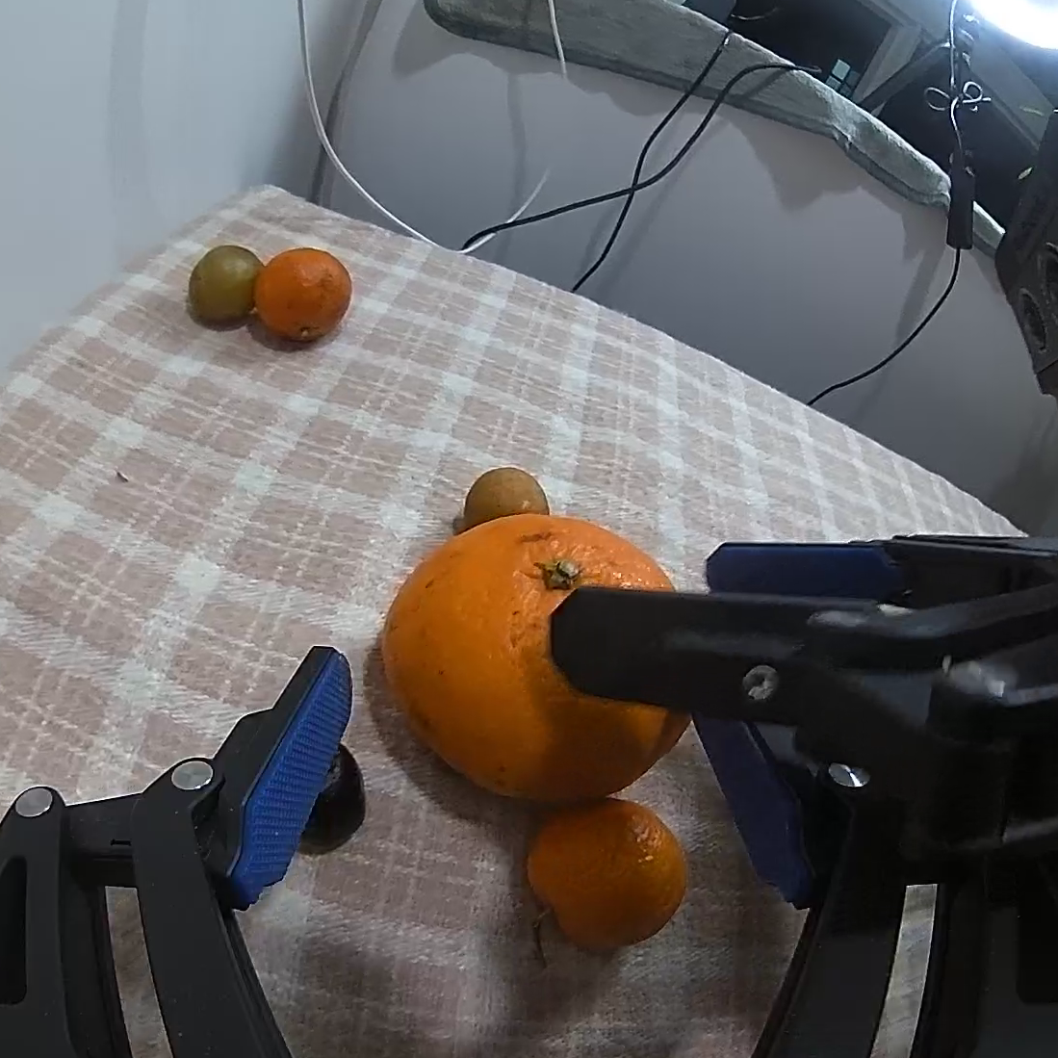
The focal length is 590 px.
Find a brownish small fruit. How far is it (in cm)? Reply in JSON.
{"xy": [503, 492], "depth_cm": 17.2}
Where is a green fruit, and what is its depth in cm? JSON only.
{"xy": [224, 275], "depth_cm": 19.7}
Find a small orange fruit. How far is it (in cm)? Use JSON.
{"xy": [605, 865], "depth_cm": 10.3}
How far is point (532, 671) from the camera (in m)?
0.106
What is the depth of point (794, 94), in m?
0.319
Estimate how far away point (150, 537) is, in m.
0.143
